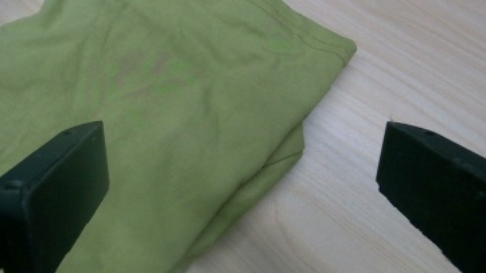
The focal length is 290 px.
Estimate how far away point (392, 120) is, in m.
0.185
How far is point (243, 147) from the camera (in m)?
0.156
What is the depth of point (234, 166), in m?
0.152
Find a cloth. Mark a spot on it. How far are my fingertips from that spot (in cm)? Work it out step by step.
Where the fingertips would meet: at (239, 128), depth ≈ 11.2 cm
Cloth: at (154, 97), depth ≈ 17.5 cm
Forward = object depth − fingertip depth = 17.5 − 11.2 = 6.3 cm
Right of the fingertips ≈ -4.6 cm
Down from the fingertips ≈ -1.5 cm
Distance = √(forward² + right² + down²) = √(6.3² + (-4.6)² + (-1.5)²) = 7.9 cm
